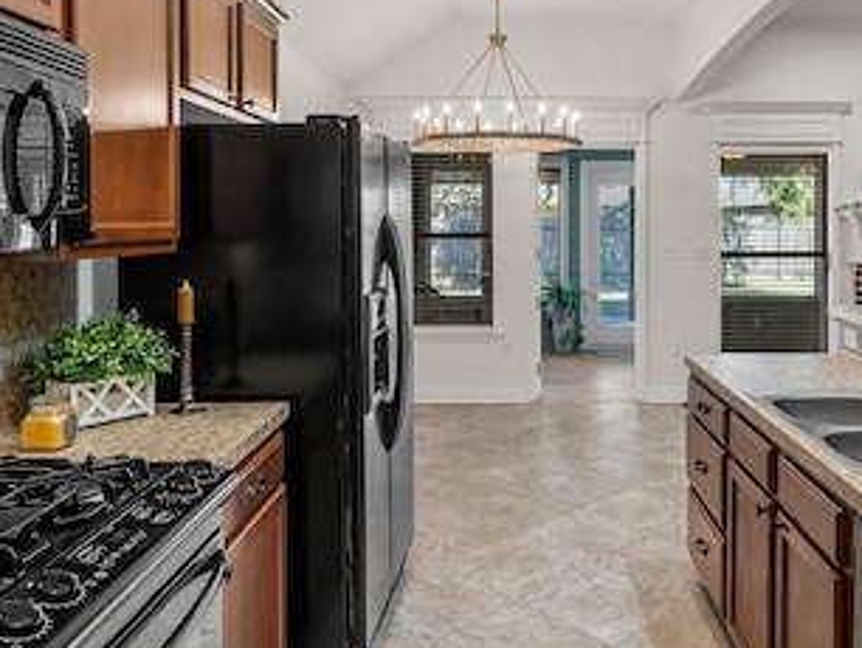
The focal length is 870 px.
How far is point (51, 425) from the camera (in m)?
2.125
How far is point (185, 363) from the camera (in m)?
2.556
